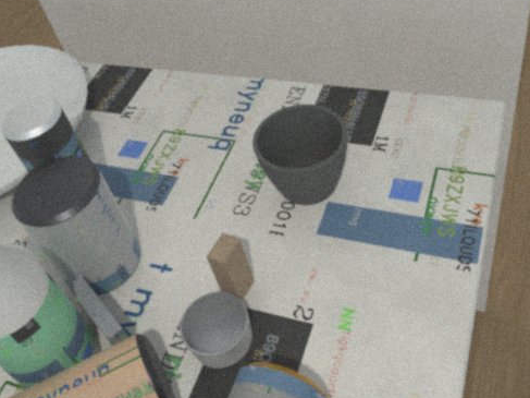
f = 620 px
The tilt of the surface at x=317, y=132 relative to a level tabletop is 77 deg.
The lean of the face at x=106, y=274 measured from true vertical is 0 deg.
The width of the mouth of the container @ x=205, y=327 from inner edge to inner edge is 52 millimetres.
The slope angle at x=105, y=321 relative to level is 0 deg.
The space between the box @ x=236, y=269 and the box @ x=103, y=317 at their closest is 81 millimetres.
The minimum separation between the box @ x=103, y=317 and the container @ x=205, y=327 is 40 millimetres.
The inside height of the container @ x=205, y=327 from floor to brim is 23 millimetres.
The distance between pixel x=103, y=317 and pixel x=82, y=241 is 63 millimetres.
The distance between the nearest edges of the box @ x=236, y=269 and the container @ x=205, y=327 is 5 millimetres.
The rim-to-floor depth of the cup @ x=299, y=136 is 56 millimetres.
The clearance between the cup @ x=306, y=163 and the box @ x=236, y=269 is 74 millimetres.
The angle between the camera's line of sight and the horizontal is 49 deg.
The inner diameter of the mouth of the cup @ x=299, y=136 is 77 millimetres.
